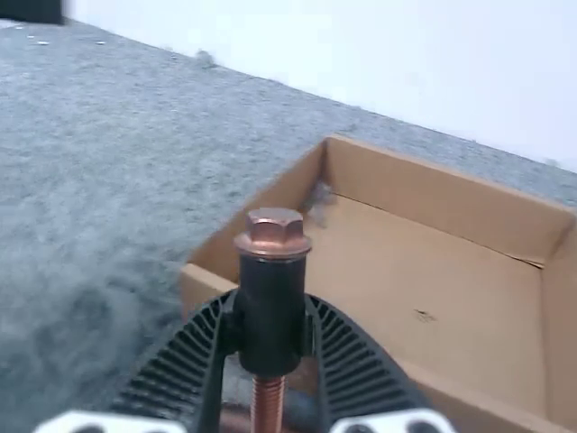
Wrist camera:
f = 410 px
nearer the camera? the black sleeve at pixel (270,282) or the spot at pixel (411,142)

black sleeve at pixel (270,282)

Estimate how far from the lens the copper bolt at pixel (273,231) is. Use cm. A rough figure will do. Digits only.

10

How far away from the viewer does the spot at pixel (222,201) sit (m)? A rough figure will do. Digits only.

0.27

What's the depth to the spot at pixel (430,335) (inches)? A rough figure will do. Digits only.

8

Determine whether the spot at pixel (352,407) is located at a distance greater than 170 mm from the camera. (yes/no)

no

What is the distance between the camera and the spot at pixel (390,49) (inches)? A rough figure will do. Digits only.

16

